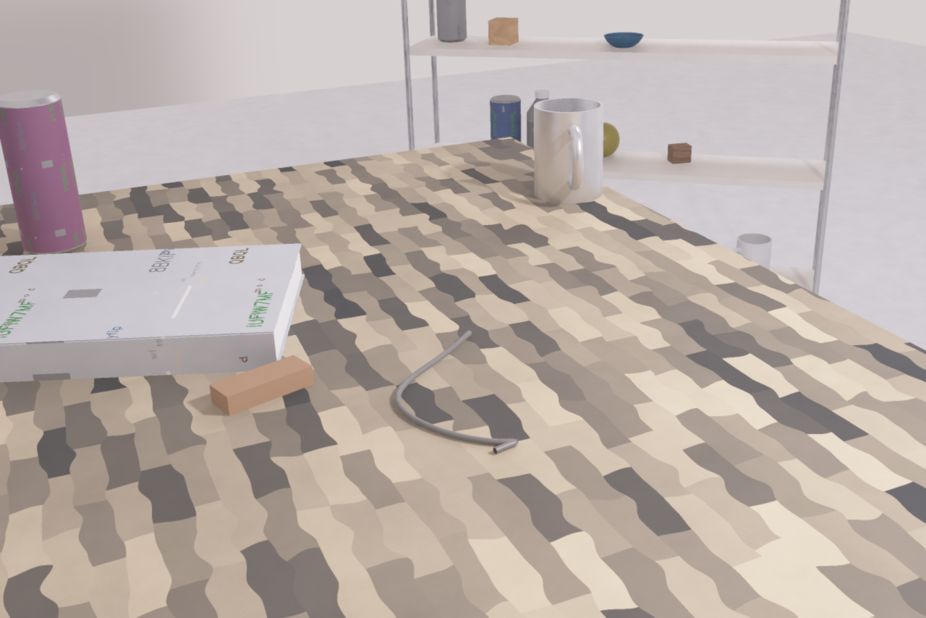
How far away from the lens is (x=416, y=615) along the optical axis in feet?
1.508

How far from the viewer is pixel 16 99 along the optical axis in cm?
85.7

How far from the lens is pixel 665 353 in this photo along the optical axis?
691 millimetres

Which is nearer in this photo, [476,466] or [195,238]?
[476,466]

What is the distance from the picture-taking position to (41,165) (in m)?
0.870

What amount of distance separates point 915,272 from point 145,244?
97.64 inches

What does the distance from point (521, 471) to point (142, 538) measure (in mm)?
197

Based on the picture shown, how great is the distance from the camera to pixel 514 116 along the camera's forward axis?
2225mm

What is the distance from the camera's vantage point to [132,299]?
73.5cm

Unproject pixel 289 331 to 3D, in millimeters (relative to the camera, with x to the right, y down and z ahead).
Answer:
(-123, 16, 743)

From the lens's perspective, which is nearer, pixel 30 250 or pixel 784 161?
pixel 30 250

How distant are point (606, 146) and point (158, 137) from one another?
9.712 feet

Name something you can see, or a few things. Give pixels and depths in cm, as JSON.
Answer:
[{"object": "block", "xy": [261, 385], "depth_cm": 64.1}, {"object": "can", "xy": [41, 172], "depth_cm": 87.2}]

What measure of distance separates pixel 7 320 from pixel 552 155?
49.9 cm

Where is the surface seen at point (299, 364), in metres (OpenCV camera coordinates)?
(-0.103, 0.035, 0.664)

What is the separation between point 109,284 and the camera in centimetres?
76.3

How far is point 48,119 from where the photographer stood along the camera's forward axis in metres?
0.863

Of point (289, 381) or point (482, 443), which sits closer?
point (482, 443)
